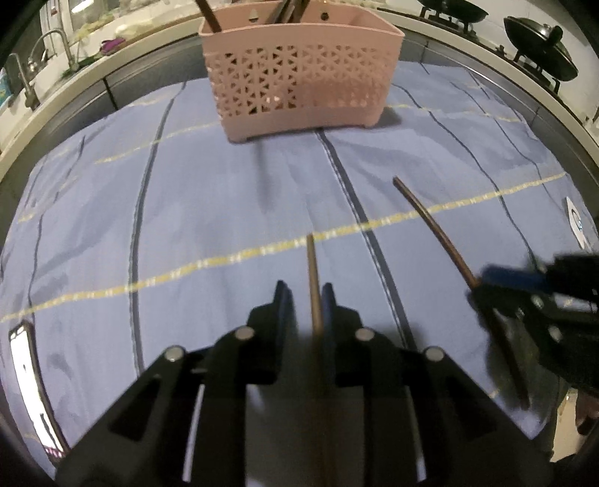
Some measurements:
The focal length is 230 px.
- Point to a brown chopstick, then give the depth in m.
- [313, 270], 0.134 m
- Do you have the blue cloth in sight? Answer yes or no.
- Yes.
- Estimate the distance from the camera to the spot at pixel [476, 121].
- 0.243 m.
- What depth does the camera see the pink perforated basket seen at [300, 75] at?
- 0.146 m.
